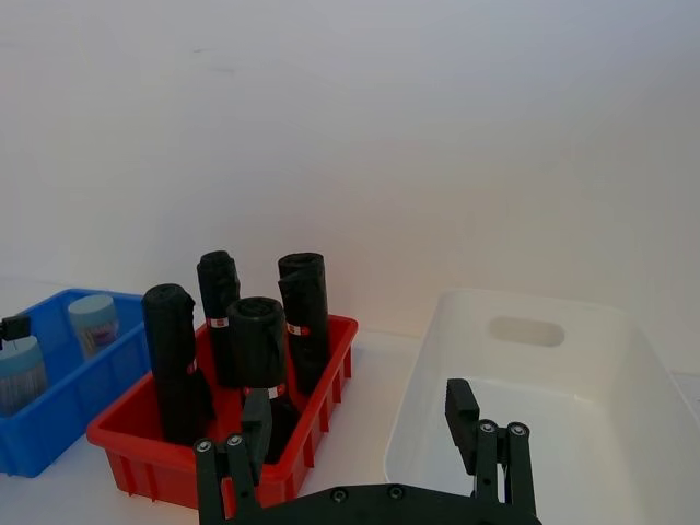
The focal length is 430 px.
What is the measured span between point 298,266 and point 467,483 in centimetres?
25.2

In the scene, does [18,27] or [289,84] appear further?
[18,27]

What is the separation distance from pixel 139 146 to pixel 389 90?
1.221 ft

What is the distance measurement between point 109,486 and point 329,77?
0.480 m

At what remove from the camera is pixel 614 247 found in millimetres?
490

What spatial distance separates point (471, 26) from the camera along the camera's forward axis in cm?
45.0

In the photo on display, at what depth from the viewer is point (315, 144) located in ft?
1.790

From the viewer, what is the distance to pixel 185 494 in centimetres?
35.3

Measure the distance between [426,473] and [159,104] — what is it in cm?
56.1

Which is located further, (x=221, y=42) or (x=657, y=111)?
(x=221, y=42)

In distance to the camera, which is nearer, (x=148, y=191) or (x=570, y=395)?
(x=570, y=395)

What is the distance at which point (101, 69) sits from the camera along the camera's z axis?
591 mm

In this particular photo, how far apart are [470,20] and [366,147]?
17.4 cm

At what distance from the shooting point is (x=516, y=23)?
43.7 cm

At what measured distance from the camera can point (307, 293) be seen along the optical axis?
433mm

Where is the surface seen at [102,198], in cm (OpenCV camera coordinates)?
(-38.6, -10.1, 67.1)

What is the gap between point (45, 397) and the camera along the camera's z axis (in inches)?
15.26

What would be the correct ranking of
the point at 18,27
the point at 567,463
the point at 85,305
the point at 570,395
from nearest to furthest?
1. the point at 567,463
2. the point at 570,395
3. the point at 85,305
4. the point at 18,27

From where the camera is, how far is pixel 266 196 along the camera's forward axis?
0.592 m

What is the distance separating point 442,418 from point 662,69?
1.343 feet

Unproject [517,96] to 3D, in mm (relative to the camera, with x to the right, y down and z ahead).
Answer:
(183, -179, 461)

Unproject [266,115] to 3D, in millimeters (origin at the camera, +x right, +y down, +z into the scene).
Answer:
(-105, -189, 551)

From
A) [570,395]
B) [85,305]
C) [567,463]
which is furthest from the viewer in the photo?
[85,305]
